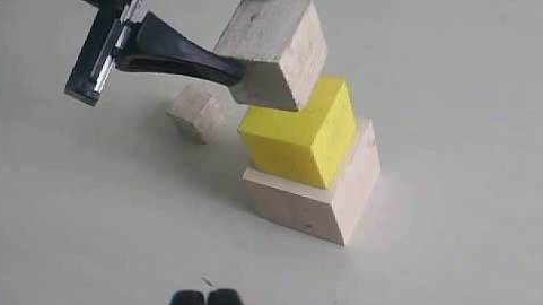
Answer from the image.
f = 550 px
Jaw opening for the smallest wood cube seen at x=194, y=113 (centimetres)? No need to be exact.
5 cm
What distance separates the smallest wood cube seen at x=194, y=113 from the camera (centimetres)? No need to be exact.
57 cm
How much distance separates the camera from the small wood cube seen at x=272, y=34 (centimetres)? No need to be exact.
33 cm
